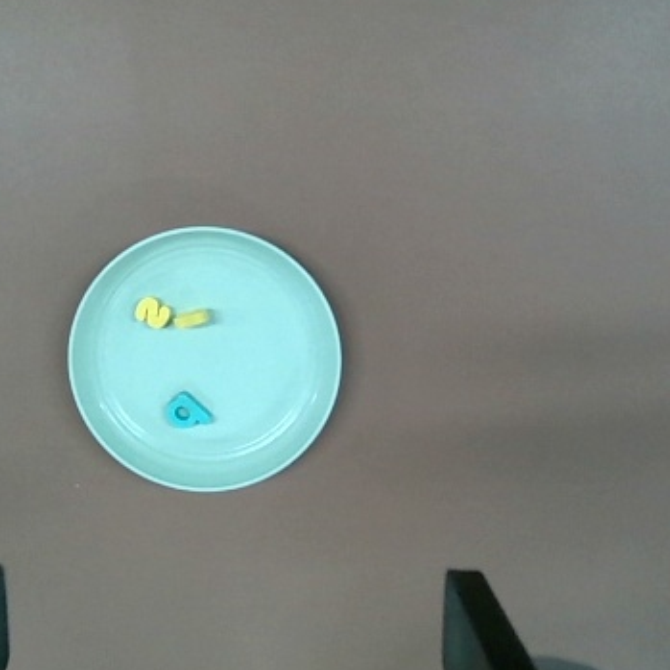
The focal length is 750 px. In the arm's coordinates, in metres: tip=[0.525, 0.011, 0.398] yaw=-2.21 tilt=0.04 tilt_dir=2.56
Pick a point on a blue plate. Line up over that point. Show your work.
Blue plate: pixel (262, 365)
Spot straight below the gripper: (260, 312)
Error right in the image ≈ 0.000 m
Error up in the image ≈ -0.041 m
Image right, in the arm's axes = (cos(yaw), sin(yaw)) = (cos(-2.21), sin(-2.21)) = (-0.597, -0.803)
Image up, in the arm's axes = (-sin(yaw), cos(yaw)) = (0.803, -0.597)
Move = error right × image right + error up × image up = 0.000 × (-0.597, -0.803) + (-0.041) × (0.803, -0.597) = (-0.033, 0.024) m
Goal = tip + move = (0.525, 0.011) + (-0.033, 0.024) = (0.492, 0.035) m
Length of the move = √((-0.033)² + 0.024²) = 0.041 m
Lined up already (within 0.02 m)? 0.041 ≥ 0.02, so no
